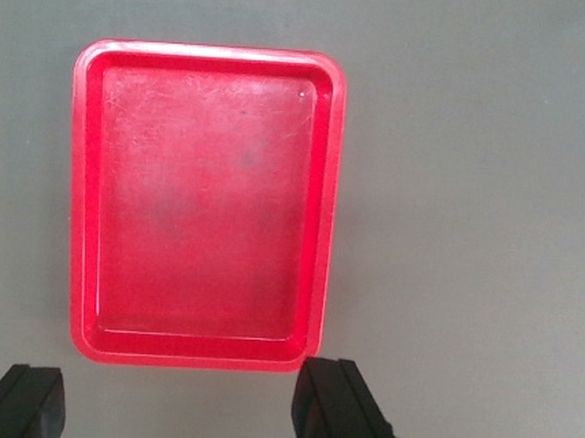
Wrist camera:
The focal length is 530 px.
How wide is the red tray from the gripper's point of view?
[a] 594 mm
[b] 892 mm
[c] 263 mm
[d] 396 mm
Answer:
c
